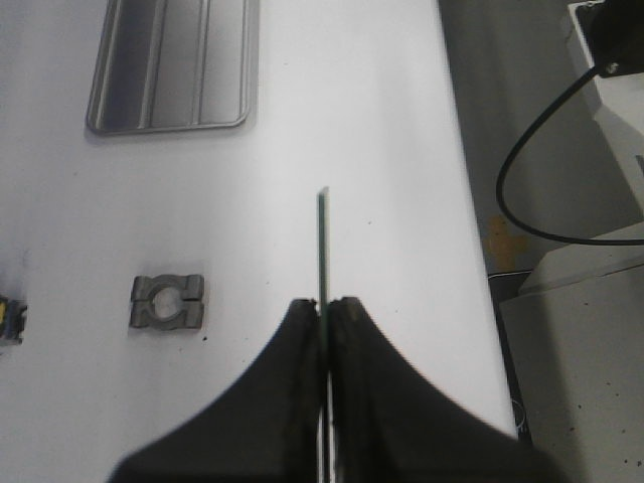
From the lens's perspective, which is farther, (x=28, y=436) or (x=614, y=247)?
(x=614, y=247)

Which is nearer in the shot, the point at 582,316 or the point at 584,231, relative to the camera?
the point at 582,316

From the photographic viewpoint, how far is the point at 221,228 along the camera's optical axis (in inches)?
15.72

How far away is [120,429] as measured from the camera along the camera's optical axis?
0.346m

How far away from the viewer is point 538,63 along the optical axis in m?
1.345

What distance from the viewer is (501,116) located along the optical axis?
4.237 ft

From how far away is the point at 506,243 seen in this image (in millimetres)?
1165

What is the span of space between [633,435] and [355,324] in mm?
680

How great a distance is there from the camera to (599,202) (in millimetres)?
1177

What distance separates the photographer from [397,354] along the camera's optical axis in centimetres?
9.2

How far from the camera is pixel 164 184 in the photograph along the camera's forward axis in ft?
1.374

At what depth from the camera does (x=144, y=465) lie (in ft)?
0.172

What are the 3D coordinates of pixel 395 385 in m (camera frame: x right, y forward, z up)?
(0.012, 0.079, -0.027)

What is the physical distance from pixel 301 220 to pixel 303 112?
104mm

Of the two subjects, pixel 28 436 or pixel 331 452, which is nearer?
pixel 331 452

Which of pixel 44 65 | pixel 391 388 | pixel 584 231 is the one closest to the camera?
pixel 391 388

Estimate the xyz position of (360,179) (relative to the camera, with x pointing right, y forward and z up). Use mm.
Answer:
(31, 407, 33)

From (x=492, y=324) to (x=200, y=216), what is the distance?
240 mm

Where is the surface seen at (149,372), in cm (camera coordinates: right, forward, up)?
(-12.5, 35.9, -11.1)

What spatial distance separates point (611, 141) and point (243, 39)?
350 millimetres

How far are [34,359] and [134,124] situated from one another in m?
0.207

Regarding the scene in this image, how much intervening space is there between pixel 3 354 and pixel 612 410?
2.258 ft

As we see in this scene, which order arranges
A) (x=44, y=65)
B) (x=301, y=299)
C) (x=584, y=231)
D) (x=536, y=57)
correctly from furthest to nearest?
(x=536, y=57) > (x=584, y=231) > (x=44, y=65) > (x=301, y=299)
